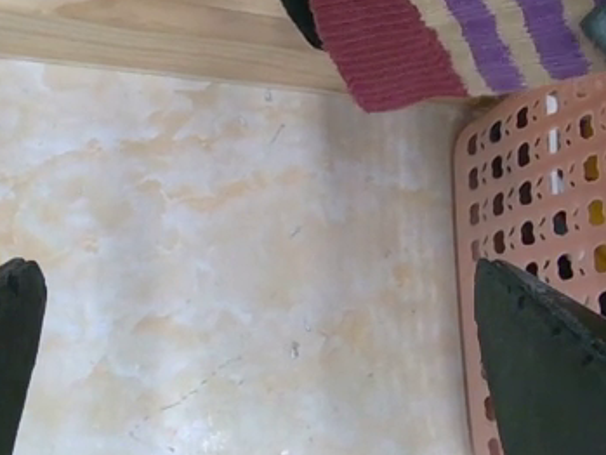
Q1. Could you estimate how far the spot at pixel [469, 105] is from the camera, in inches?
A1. Seen from the camera, the spot at pixel [469, 105] lies at a depth of 19.8 inches.

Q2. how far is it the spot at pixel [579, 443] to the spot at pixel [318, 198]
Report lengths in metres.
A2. distance from the spot at pixel [579, 443] to the spot at pixel [318, 198] is roughly 0.332 metres

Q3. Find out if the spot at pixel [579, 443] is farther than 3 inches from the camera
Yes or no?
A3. Yes.

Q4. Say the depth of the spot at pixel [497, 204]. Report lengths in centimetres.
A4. The spot at pixel [497, 204] sits 43.0 centimetres from the camera.

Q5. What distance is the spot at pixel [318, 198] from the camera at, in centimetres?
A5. The spot at pixel [318, 198] has a depth from the camera of 43.2 centimetres.

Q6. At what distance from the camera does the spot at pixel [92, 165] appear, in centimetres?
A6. The estimated depth of the spot at pixel [92, 165] from the camera is 37.3 centimetres.

